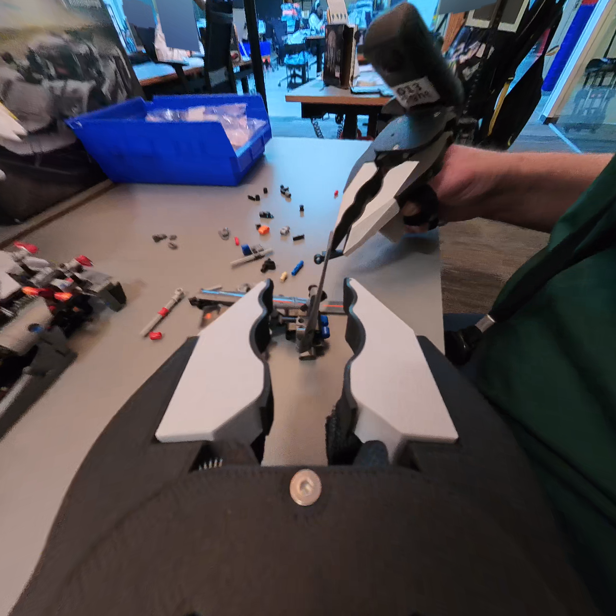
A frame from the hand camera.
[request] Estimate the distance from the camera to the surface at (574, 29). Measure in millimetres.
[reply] 2790
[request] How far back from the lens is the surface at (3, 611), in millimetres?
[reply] 131
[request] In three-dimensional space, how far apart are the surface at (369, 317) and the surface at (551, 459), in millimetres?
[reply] 160
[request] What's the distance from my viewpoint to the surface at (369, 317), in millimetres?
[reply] 102
